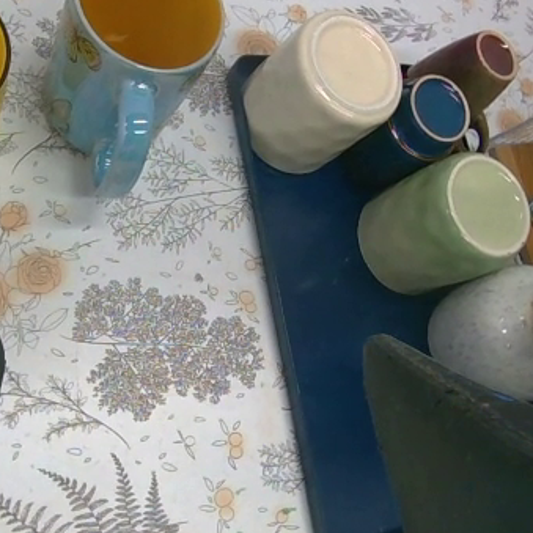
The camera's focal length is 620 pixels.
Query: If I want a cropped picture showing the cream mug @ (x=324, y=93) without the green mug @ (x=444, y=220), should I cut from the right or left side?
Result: Right.
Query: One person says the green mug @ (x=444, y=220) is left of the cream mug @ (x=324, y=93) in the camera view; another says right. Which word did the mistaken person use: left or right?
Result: Left.
